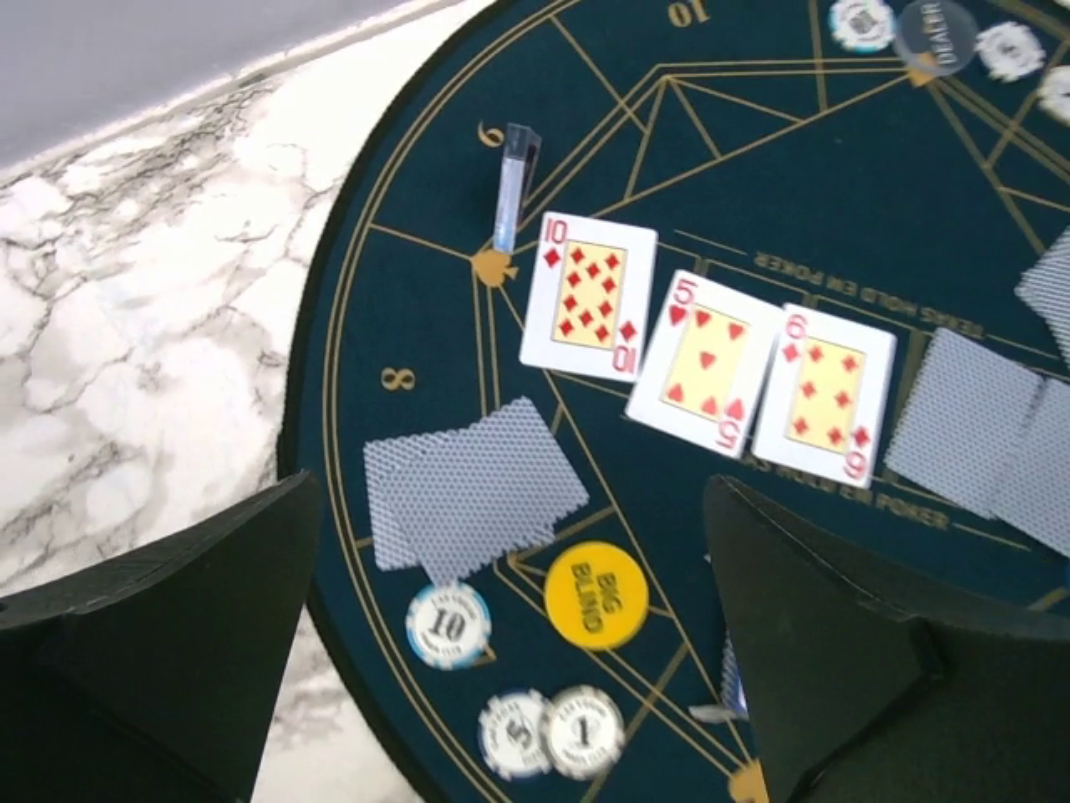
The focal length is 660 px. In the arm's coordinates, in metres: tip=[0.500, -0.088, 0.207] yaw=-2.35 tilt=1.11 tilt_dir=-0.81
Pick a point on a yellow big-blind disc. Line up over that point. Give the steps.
Yellow big-blind disc: pixel (596, 589)
Spot straight below the gripper: (506, 534)
Error right in the picture ≈ 0.044 m
Error up in the picture ≈ -0.027 m
Picture right, in the arm's axes = (cos(yaw), sin(yaw)) = (cos(-2.35), sin(-2.35)) = (-0.703, -0.711)
Picture up, in the arm's axes = (-sin(yaw), cos(yaw)) = (0.711, -0.703)
Move = error right × picture right + error up × picture up = 0.044 × (-0.703, -0.711) + (-0.027) × (0.711, -0.703) = (-0.050, -0.012) m
New position = tip + move = (0.500, -0.088) + (-0.050, -0.012) = (0.450, -0.100) m
Length of the move = √((-0.050)² + (-0.012)²) = 0.051 m
Lined up before moving (within 0.02 m)? 0.051 ≥ 0.02, so no
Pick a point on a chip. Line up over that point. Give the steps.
Chip: pixel (447, 623)
Spot straight below the gripper: (506, 534)
Error right in the picture ≈ -0.029 m
Error up in the picture ≈ -0.042 m
Picture right, in the arm's axes = (cos(yaw), sin(yaw)) = (cos(-2.35), sin(-2.35)) = (-0.703, -0.711)
Picture up, in the arm's axes = (-sin(yaw), cos(yaw)) = (0.711, -0.703)
Move = error right × picture right + error up × picture up = -0.029 × (-0.703, -0.711) + (-0.042) × (0.711, -0.703) = (-0.009, 0.050) m
New position = tip + move = (0.500, -0.088) + (-0.009, 0.050) = (0.491, -0.038) m
Length of the move = √((-0.009)² + 0.050²) = 0.051 m
Lined up before moving (within 0.02 m)? 0.051 ≥ 0.02, so no
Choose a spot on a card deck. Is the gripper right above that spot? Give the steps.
Card deck: pixel (696, 388)
Spot straight below the gripper: (506, 534)
Error right in the picture ≈ 0.099 m
Error up in the picture ≈ 0.076 m
Picture right, in the arm's axes = (cos(yaw), sin(yaw)) = (cos(-2.35), sin(-2.35)) = (-0.703, -0.711)
Picture up, in the arm's axes = (-sin(yaw), cos(yaw)) = (0.711, -0.703)
Move = error right × picture right + error up × picture up = 0.099 × (-0.703, -0.711) + 0.076 × (0.711, -0.703) = (-0.016, -0.124) m
New position = tip + move = (0.500, -0.088) + (-0.016, -0.124) = (0.484, -0.212) m
Length of the move = √((-0.016)² + (-0.124)²) = 0.125 m
Lined up (within 0.02 m)? 0.125 ≥ 0.02, so no
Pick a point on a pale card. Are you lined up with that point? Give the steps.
Pale card: pixel (585, 325)
Spot straight below the gripper: (506, 534)
Error right in the picture ≈ 0.041 m
Error up in the picture ≈ 0.109 m
Picture right, in the arm's axes = (cos(yaw), sin(yaw)) = (cos(-2.35), sin(-2.35)) = (-0.703, -0.711)
Picture up, in the arm's axes = (-sin(yaw), cos(yaw)) = (0.711, -0.703)
Move = error right × picture right + error up × picture up = 0.041 × (-0.703, -0.711) + 0.109 × (0.711, -0.703) = (0.049, -0.106) m
New position = tip + move = (0.500, -0.088) + (0.049, -0.106) = (0.549, -0.194) m
Length of the move = √(0.049² + (-0.106)²) = 0.117 m
Lined up (within 0.02 m)? 0.117 ≥ 0.02, so no
